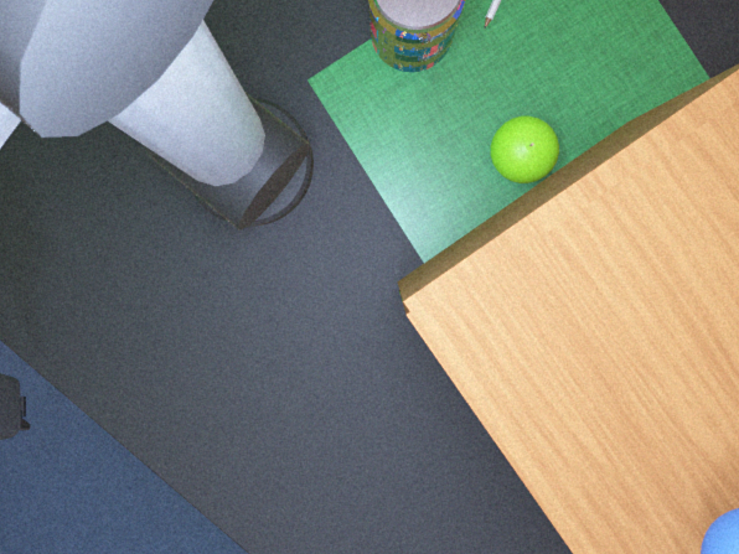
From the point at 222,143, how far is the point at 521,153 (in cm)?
33.8

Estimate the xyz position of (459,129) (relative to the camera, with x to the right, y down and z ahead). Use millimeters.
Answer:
(94, -155, 783)

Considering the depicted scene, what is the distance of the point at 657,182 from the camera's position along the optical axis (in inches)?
19.54

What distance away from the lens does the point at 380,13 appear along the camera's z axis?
2.100 feet

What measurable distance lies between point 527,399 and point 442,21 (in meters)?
0.33

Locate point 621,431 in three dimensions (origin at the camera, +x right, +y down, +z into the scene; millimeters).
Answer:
(165, 101, 503)

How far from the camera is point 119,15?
0.23 metres

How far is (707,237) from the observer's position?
0.50 meters

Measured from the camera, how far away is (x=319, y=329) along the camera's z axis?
79.5 centimetres

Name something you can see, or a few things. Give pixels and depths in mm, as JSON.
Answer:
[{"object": "jar", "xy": [415, 3], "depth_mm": 632}]

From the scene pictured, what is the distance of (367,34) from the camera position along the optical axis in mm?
782

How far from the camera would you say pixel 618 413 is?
0.50 metres

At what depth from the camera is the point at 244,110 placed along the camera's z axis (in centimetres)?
51.3
